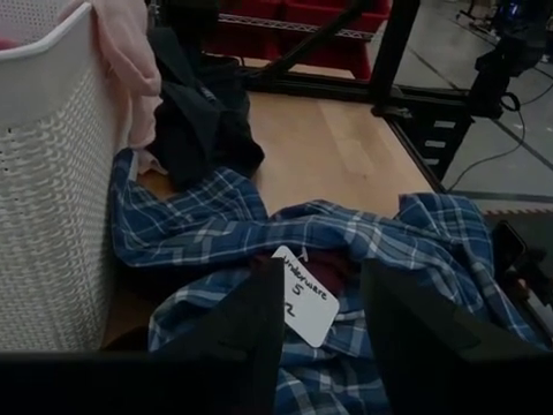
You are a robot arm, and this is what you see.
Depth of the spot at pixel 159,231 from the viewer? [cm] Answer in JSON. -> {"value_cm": 30.8}
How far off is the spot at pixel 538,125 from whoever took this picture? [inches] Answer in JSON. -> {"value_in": 127.5}
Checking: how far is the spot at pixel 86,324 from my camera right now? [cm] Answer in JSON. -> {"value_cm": 23.5}
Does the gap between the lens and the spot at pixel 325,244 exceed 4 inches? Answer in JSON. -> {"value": true}
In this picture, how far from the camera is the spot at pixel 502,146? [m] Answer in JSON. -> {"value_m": 2.749}
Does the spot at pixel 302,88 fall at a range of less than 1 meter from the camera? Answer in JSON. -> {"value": true}
